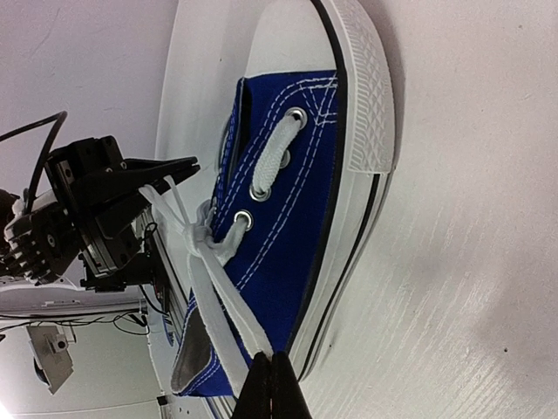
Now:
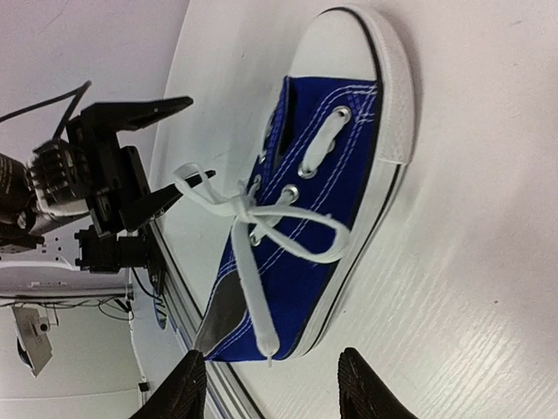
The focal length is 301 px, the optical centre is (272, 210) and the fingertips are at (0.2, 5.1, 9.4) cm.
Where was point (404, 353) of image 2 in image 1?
[395, 400]
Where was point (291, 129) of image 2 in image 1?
[247, 140]
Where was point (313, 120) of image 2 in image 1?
[263, 128]
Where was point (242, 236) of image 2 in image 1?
[199, 270]
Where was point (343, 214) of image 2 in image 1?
[309, 240]
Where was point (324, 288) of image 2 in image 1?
[300, 324]
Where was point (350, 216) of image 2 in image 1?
[320, 242]
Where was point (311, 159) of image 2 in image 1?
[262, 177]
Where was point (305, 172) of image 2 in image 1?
[258, 194]
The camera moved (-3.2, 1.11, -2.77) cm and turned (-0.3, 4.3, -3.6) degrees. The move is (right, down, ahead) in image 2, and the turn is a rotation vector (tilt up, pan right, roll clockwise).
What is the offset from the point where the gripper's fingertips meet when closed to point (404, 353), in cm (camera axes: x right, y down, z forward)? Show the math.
Same point in image 1: (395, 400)
Lens distortion: noticeable, but triangulation still works here
Without the rotation = (395, 400) rotated by (0.3, -4.3, 3.6) degrees = (357, 399)
Disparity in x = 357 - 404 = -47 px
Pixels from centre = 357 - 272 = 85 px
Depth = (focal length * move right - pixels from centre * move ahead) / disparity = (301 * (-3.2) - 85 * (-2.77)) / (-47) = (-963.2 - (-235.45)) / (-47) = -727.75 / (-47) = 15.5 cm
Right of the camera: about 7.9 cm
Down from the camera: about 8.6 cm
Offset = (right, down, depth) - fingertips = (7.9, 8.6, 15.5) - (0.2, 5.1, 9.4) = (7.7, 3.5, 6.1) cm
Between the fingers? no
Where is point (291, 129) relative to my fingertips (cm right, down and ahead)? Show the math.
Same point in image 1: (247, 140)
Lens distortion: small
Without the rotation = (247, 140) rotated by (0.3, -4.3, 3.6) degrees = (229, 136)
Disparity in x = 229 - 291 = -62 px
Pixels from centre = 229 - 272 = -43 px
Depth = (focal length * move right - pixels from centre * move ahead) / disparity = (301 * (-3.2) - (-43) * (-2.77)) / (-62) = (-963.2 - 119.11) / (-62) = -1082.31 / (-62) = 17.5 cm
Right of the camera = (x - centre x) * depth / focal length = (291 - 272) * 17.5 / 301 = 1.1 cm
Down from the camera = (y - centre y) * depth / focal length = (129 - 210) * 17.5 / 301 = -4.7 cm
Offset = (right, down, depth) - fingertips = (1.1, -4.7, 17.5) - (0.2, 5.1, 9.4) = (0.9, -9.8, 8.1) cm
Between the fingers? no
